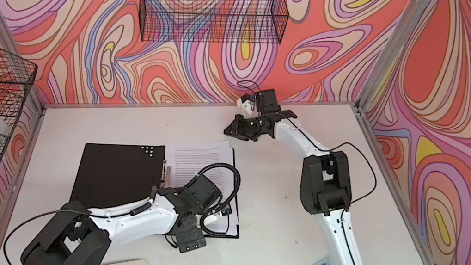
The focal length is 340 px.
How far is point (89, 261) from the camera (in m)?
0.46
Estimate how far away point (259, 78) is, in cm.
120.5
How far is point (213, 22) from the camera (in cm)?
104.8
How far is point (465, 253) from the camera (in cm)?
80.8
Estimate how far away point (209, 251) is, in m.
0.89
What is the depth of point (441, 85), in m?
0.89
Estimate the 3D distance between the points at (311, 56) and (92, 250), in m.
0.98
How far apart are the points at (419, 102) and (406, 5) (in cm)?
29.0
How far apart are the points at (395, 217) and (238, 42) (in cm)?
69.8
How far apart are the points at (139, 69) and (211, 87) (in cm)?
26.6
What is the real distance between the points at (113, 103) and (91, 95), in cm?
8.3
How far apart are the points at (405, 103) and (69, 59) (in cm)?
107.9
